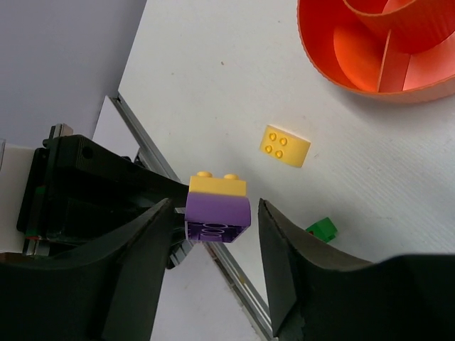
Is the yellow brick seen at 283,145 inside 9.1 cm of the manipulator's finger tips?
no
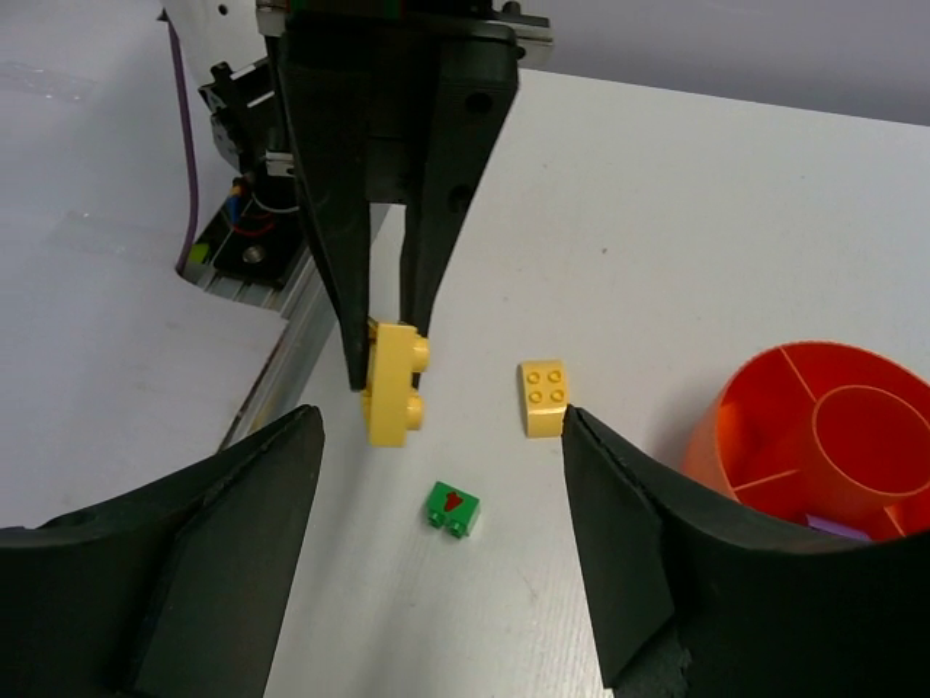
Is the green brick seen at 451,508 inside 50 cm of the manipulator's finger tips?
yes
